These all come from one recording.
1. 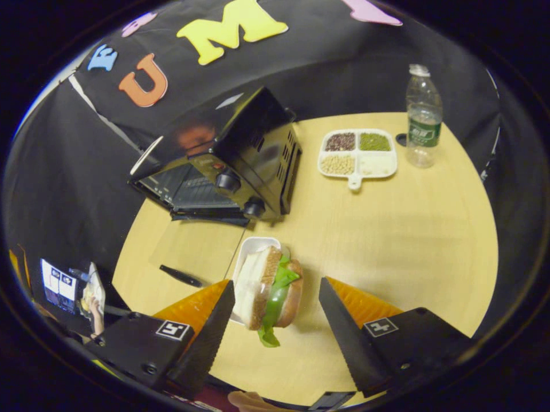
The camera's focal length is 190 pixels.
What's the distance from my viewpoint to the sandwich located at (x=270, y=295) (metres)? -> 0.164 m
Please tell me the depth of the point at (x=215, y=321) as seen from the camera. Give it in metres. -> 0.084 m
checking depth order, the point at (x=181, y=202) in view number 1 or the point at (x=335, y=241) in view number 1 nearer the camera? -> The point at (x=335, y=241) in view number 1
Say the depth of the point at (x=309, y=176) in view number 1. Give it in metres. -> 0.381 m
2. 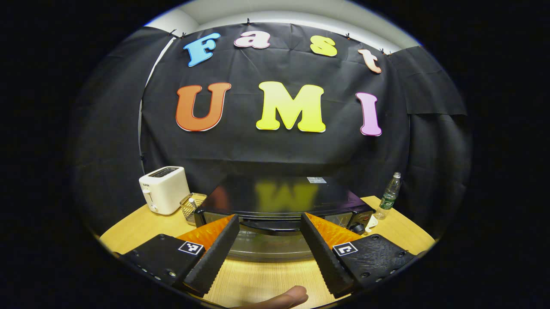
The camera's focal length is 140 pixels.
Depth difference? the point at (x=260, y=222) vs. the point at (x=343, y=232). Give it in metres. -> 0.080 m
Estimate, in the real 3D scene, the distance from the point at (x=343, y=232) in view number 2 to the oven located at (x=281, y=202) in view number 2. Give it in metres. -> 0.142 m
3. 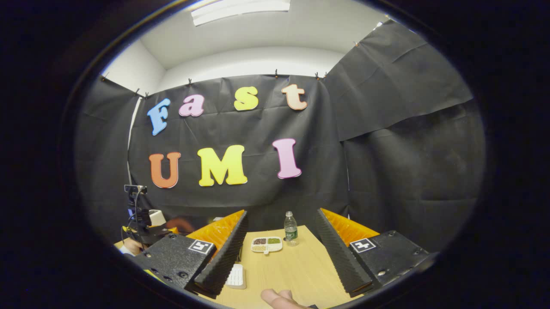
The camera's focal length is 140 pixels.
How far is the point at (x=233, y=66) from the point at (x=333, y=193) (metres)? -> 1.706 m
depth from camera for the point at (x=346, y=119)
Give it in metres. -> 0.932 m
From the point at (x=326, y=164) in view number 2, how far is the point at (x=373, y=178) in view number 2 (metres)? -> 0.338 m
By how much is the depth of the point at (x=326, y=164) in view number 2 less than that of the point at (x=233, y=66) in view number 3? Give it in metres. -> 0.536 m
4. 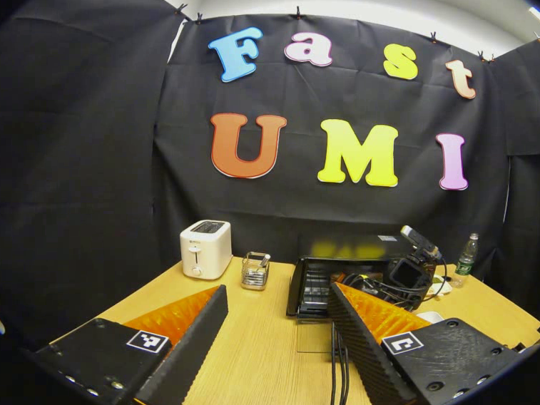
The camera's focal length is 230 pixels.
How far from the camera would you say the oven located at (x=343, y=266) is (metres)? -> 0.411 m
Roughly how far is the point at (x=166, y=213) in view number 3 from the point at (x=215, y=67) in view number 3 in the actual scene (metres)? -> 1.583 m
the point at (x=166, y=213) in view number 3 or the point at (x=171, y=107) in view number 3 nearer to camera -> The point at (x=166, y=213) in view number 3
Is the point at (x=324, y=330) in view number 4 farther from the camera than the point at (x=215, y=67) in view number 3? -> No
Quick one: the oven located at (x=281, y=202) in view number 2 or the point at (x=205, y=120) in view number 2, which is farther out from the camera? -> The point at (x=205, y=120) in view number 2
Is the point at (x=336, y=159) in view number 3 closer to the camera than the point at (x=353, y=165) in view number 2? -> No
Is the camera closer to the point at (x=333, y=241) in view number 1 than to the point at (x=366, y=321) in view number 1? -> No
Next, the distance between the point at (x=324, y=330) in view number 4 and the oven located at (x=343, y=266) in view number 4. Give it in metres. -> 0.177 m
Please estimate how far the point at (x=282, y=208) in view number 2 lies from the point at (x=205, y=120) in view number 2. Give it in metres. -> 0.560 m
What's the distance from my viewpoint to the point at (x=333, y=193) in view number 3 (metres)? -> 0.998 m
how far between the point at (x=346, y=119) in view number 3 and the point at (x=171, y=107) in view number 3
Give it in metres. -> 1.456 m
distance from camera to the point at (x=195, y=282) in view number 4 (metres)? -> 0.578 m
